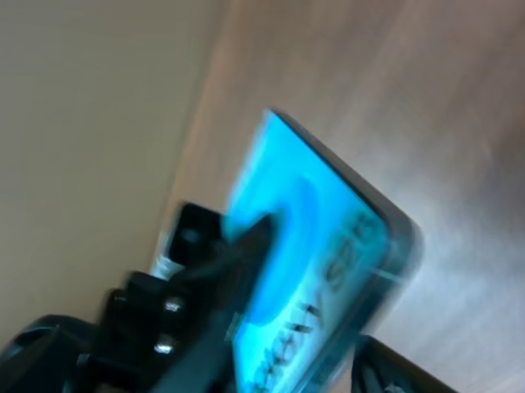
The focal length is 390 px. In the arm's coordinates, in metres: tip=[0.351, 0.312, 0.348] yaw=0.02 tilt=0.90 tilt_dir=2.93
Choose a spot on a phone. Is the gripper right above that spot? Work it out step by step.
Phone: at (344, 250)
Where the gripper would land: (286, 315)
Gap right in the picture ~ 0.016 m
Gap up in the picture ~ 0.025 m
Picture right, in the arm's axes = (cos(yaw), sin(yaw)) = (cos(0.02), sin(0.02)) = (1.000, 0.020)
Picture up, in the arm's axes = (-sin(yaw), cos(yaw)) = (-0.020, 1.000)
Move = gap right * picture right + gap up * picture up = 0.016 * (1.000, 0.020) + 0.025 * (-0.020, 1.000) = (0.015, 0.025) m
Goal = tip + move = (0.351, 0.312) + (0.015, 0.025) = (0.366, 0.337) m
Distance to move = sqrt(0.015**2 + 0.025**2) = 0.029 m
Lined up (within 0.02 m)? 0.029 >= 0.02, so no
